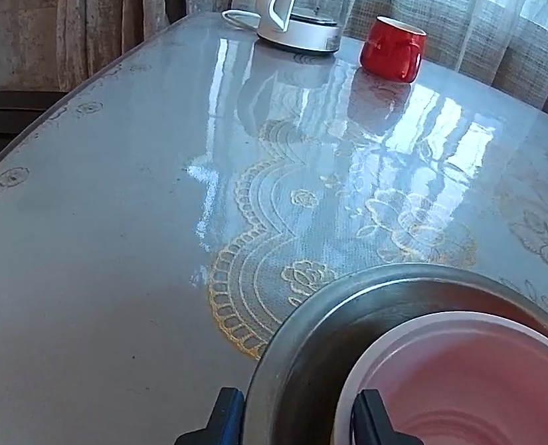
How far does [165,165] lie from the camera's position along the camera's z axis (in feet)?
0.967

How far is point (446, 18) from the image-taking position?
91.4 cm

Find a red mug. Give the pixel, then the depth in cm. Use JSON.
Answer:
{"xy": [394, 47], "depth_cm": 53.4}

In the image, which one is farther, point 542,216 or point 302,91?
point 302,91

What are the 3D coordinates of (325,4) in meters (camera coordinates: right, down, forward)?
(0.073, -0.343, 0.566)

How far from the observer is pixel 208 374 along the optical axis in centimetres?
17.2

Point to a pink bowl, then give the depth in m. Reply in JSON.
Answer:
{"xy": [499, 412], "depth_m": 0.142}

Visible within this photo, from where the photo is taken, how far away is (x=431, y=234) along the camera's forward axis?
11.32 inches

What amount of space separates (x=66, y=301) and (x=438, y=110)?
511 millimetres

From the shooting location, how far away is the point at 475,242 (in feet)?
0.961

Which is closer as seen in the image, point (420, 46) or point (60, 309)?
point (60, 309)

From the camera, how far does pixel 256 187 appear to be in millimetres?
290

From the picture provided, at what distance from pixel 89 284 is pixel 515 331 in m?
0.205

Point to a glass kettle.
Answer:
(300, 0)

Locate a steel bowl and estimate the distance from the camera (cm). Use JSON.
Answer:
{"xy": [406, 280], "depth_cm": 16.4}

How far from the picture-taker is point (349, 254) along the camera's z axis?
0.252 meters

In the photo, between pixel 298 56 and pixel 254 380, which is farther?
pixel 298 56

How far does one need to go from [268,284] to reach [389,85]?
446mm

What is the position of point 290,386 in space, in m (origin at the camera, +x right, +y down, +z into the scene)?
(0.005, 0.051, 0.119)

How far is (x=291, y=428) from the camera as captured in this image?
11.1 centimetres

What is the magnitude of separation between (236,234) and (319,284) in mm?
60
